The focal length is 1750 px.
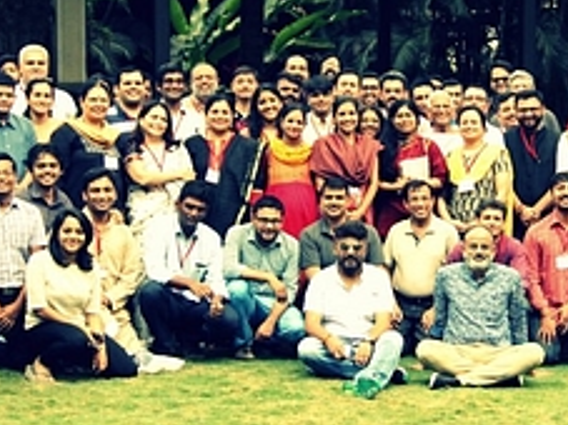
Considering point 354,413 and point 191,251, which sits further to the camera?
point 191,251

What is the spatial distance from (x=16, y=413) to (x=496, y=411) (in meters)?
2.36

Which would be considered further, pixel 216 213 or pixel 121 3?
pixel 121 3

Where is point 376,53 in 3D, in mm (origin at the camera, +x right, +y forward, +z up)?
(1150, 21699, 1971)

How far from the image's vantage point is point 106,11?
23.3 m

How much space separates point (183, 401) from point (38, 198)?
168 centimetres

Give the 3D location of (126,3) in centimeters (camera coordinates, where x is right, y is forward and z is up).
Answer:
(-206, 2314, 274)

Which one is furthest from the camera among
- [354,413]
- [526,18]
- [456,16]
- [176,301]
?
[456,16]

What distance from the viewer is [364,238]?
959cm

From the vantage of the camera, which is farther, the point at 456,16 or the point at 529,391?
the point at 456,16

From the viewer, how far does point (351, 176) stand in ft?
34.3

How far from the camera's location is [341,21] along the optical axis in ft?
75.0

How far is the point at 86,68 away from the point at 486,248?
38.7 feet

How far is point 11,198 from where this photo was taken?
9.64m

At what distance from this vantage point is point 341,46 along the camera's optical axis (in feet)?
72.7

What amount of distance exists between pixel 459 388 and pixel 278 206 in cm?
163

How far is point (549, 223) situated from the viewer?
10.2 m

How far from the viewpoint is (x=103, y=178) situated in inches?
386

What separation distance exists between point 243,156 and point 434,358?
1.96 meters

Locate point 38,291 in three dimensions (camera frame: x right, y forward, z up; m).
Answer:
(-1.31, 9.45, -0.42)

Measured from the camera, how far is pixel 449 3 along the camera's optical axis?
886 inches

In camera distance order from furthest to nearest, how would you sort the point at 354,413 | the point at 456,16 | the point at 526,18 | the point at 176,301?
the point at 456,16, the point at 526,18, the point at 176,301, the point at 354,413

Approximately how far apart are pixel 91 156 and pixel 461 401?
9.34 feet
